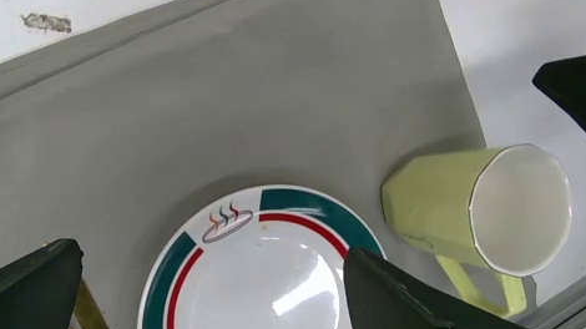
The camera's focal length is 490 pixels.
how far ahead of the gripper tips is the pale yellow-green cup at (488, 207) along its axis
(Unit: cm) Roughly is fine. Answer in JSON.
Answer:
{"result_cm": 13}
